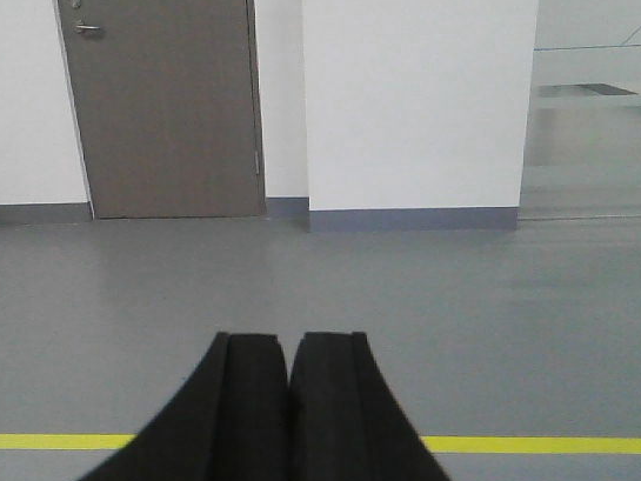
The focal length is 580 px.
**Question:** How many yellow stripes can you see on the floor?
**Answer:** One

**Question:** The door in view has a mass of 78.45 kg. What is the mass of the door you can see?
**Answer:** 78.45 kg

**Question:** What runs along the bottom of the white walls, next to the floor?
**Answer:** A blue-grey baseboard

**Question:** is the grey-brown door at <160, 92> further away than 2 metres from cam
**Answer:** Yes.

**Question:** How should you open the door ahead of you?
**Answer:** Grip the lever handle, turn it gently, and then try moving the door without forcing it.

